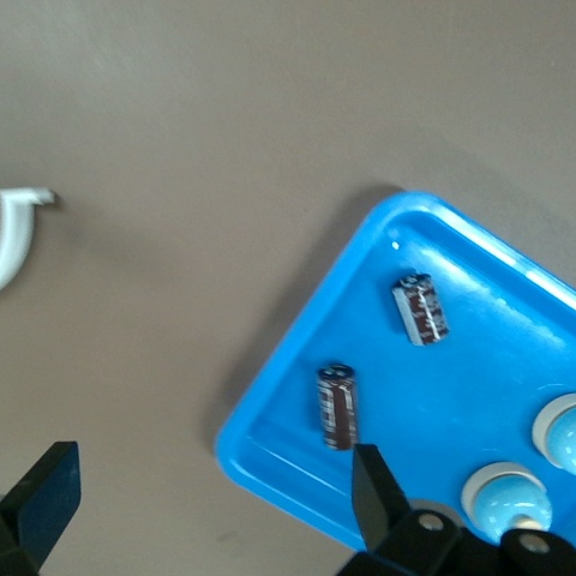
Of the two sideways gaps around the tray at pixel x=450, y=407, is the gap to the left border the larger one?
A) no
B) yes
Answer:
B)
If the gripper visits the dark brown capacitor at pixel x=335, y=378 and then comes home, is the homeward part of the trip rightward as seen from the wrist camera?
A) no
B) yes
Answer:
A)
